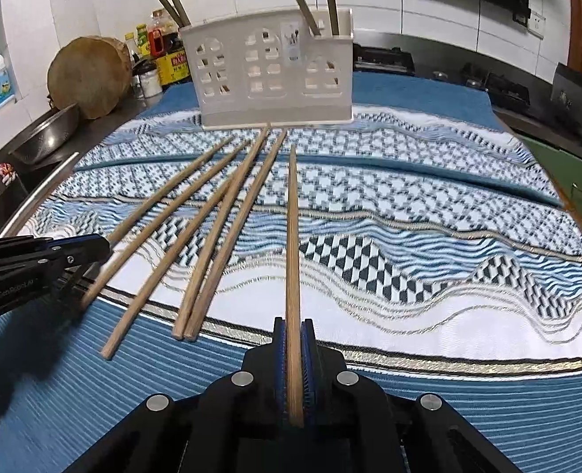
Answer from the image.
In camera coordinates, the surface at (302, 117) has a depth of 29.8 cm.
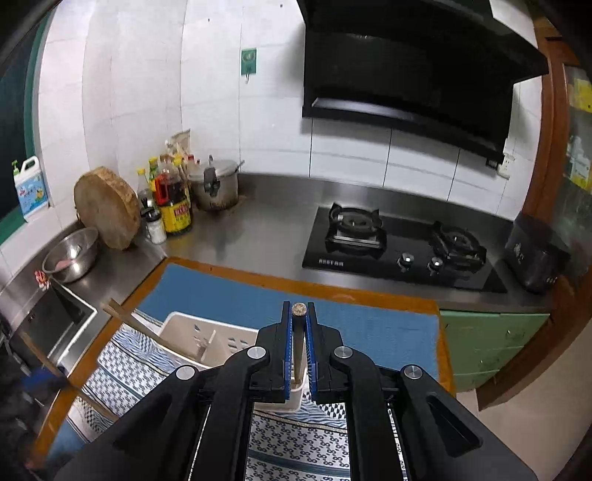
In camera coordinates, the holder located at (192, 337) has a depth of 29.7 cm.
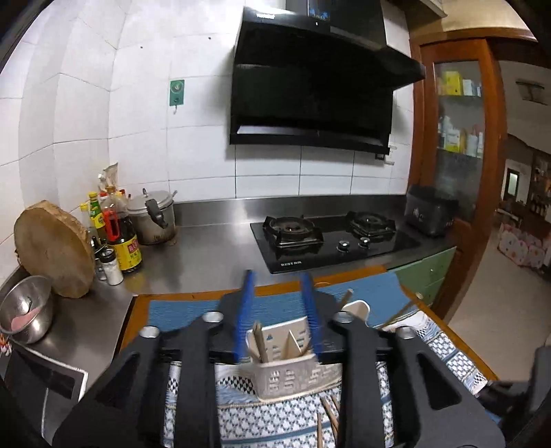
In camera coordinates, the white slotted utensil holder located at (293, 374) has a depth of 23.3 cm.
